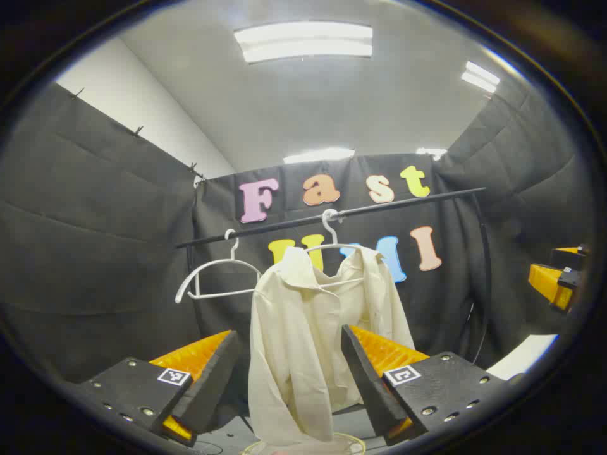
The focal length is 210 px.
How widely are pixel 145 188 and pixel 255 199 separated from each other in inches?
29.76

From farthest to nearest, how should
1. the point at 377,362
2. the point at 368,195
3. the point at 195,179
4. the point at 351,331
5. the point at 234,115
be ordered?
the point at 234,115
the point at 195,179
the point at 368,195
the point at 351,331
the point at 377,362

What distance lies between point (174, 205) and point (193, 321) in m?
0.84

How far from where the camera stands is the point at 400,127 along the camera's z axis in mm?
2296

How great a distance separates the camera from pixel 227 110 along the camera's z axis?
7.775ft

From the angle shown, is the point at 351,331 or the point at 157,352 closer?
the point at 351,331

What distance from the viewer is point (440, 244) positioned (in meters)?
0.96

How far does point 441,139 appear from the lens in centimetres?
215.8

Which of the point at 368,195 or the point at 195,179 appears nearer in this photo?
the point at 368,195

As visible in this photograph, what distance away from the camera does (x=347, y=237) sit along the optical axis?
111.3cm

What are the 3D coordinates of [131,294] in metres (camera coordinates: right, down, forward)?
(-0.726, 0.330, 0.579)

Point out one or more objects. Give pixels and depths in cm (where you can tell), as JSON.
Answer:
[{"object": "dark rail", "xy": [391, 205], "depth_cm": 47.9}, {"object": "cream shirt", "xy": [301, 328], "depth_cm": 33.5}, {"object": "empty white hanger", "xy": [212, 275]}]

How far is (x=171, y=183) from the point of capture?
1.15 metres

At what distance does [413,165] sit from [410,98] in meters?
1.55

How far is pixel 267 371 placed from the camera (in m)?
0.28

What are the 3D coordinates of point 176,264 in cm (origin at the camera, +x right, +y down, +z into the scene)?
(-70.5, 23.5, 94.4)

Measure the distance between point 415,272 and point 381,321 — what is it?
2.228ft

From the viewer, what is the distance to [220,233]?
1230 millimetres
